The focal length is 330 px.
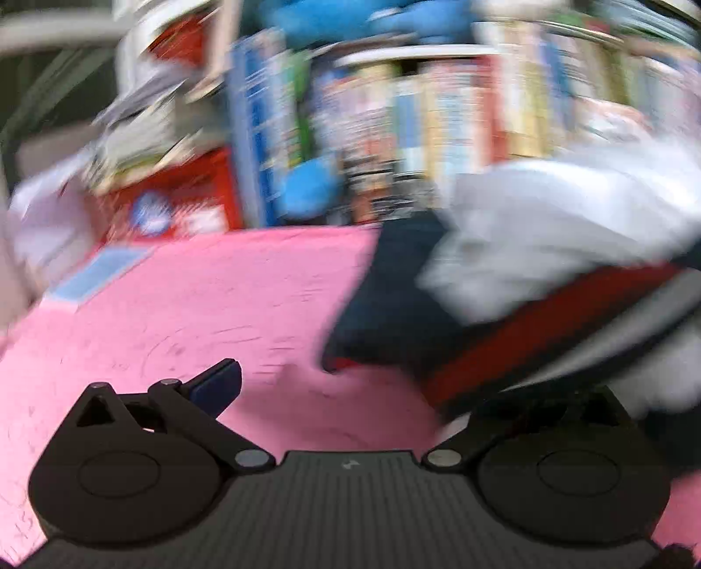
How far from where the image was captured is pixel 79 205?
460 mm

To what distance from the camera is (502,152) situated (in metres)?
0.37

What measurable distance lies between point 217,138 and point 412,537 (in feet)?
1.47

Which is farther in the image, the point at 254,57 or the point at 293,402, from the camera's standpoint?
the point at 254,57

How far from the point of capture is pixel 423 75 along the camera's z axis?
0.36 meters

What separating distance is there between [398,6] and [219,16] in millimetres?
258

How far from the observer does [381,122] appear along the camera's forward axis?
1.318 feet

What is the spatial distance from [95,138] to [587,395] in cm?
78.2

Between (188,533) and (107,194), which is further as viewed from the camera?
(107,194)

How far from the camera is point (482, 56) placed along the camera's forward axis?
316 mm

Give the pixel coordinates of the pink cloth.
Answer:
(197, 307)

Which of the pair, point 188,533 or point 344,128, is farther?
point 344,128

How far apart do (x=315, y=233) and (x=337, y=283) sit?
13.5 centimetres

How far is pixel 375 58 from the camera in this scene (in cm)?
35.0

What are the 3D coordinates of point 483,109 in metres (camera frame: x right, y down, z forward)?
(0.171, -0.228, 0.359)

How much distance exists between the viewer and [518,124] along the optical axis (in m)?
0.38

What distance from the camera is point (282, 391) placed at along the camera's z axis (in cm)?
19.1

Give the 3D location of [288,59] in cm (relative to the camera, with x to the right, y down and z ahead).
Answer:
(-8.2, -29.9, 35.6)
